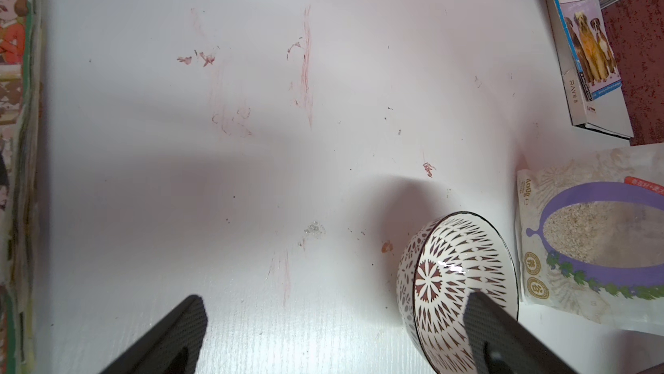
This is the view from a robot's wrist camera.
(1) From the camera's view, which way should the gripper move to get away from the oat pouch: left or right?
Solution: Left.
(2) Would pulling the breakfast bowl at column 457, row 260 to the left bring it closer to the centre of the photo?
Solution: Yes.
(3) Moving the oat pouch which way, left or right, would make it less off-centre in the picture?
Solution: Left.
